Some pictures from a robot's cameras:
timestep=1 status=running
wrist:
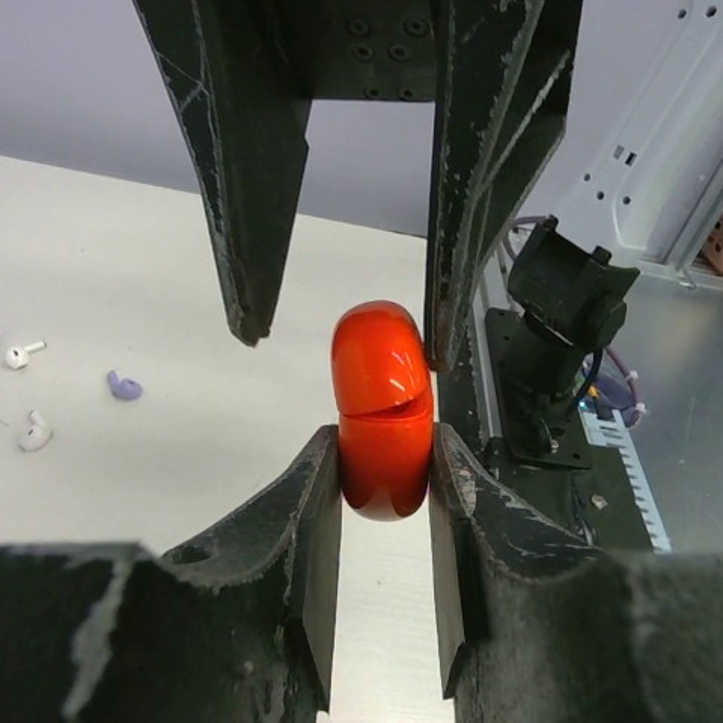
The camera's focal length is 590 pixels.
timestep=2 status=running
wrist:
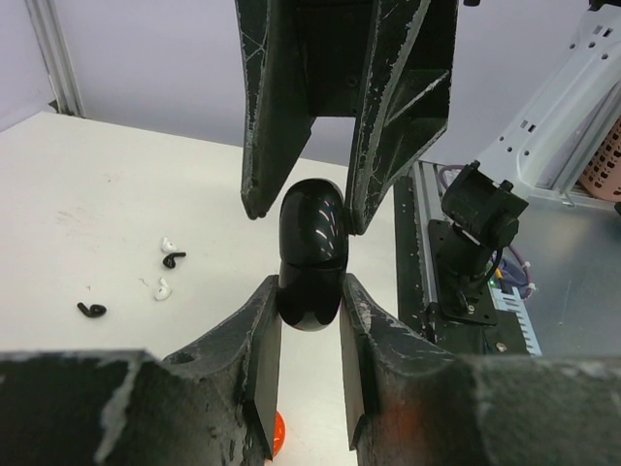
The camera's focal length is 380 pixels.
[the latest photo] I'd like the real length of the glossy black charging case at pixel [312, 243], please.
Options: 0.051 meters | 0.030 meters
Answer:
0.051 meters
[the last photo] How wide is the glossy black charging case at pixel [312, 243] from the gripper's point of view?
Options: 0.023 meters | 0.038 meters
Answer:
0.023 meters
